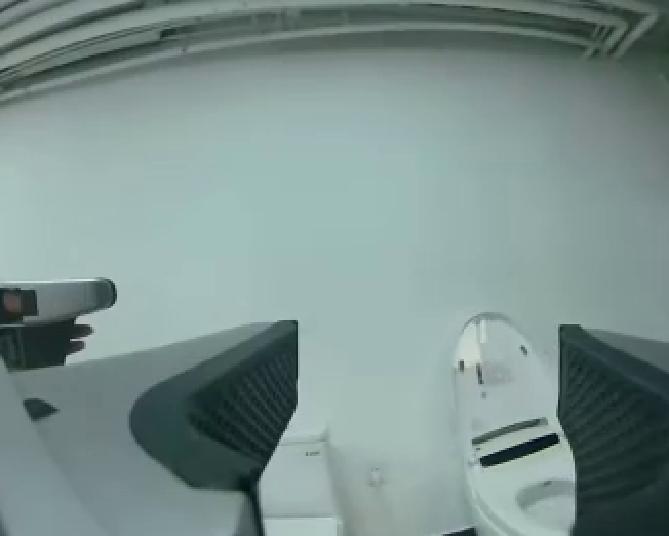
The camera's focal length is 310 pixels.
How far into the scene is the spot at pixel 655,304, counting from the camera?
1.11 m
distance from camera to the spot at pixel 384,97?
1.38 m
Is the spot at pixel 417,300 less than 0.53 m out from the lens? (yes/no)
No
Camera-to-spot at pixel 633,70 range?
1.26 m
